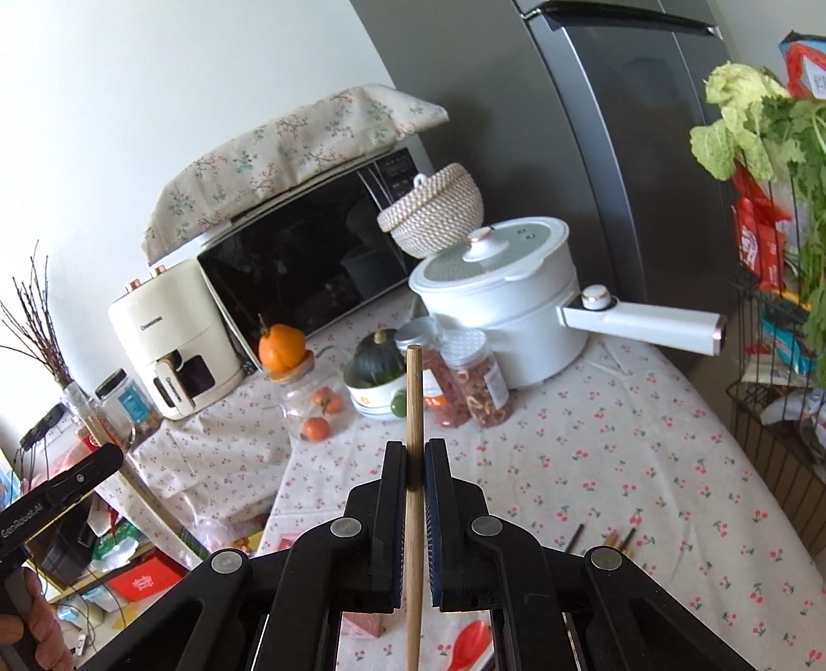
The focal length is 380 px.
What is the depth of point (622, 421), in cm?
39.8
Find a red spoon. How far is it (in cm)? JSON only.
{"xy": [471, 641], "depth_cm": 25.2}
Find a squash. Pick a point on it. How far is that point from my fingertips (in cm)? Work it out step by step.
Where the fingertips would meet: pixel (417, 452), depth ~ 12.9 cm
Squash: pixel (282, 346), depth ~ 57.4 cm
Ahead = object depth - fingertip depth = 57.4 - 12.9 = 44.5 cm
Right of the fingertips ~ -20.8 cm
Down from the fingertips ~ -3.8 cm
Straight-line distance = sqrt(ahead**2 + right**2 + down**2) = sqrt(44.5**2 + (-20.8)**2 + (-3.8)**2) = 49.3 cm
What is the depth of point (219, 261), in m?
0.61
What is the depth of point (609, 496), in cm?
32.7
